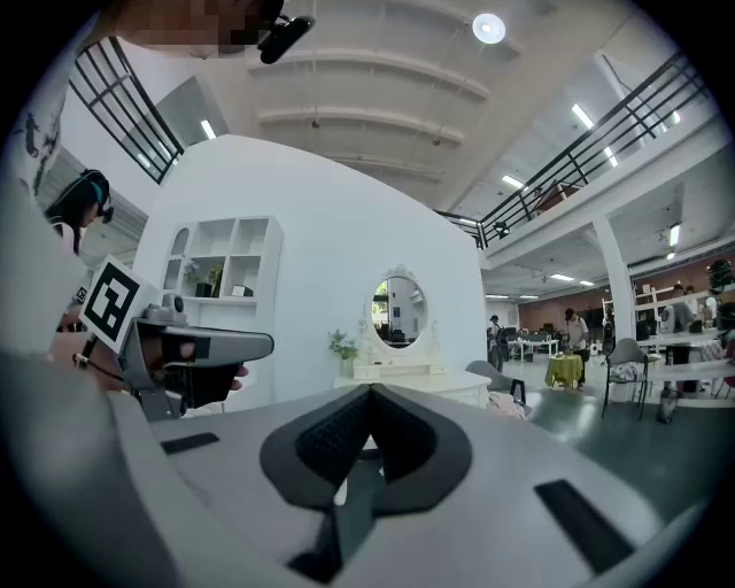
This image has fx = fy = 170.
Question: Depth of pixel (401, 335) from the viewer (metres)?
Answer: Close to 1.270 metres.

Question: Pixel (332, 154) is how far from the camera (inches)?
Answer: The depth is 136.8 inches.

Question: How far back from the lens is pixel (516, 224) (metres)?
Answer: The camera is 2.527 metres from pixel (516, 224).

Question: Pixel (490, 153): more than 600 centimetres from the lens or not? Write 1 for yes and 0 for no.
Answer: 0

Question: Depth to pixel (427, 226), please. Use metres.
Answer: Roughly 1.445 metres from the viewpoint.

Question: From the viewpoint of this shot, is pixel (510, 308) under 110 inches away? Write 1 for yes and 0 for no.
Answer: 0

